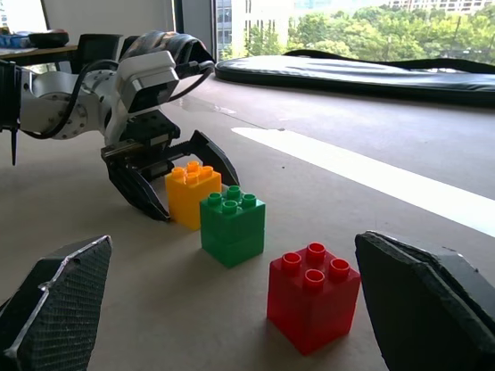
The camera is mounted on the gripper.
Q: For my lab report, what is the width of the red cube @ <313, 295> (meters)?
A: ~0.051 meters
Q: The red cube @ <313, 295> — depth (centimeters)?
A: ~15.7 centimeters
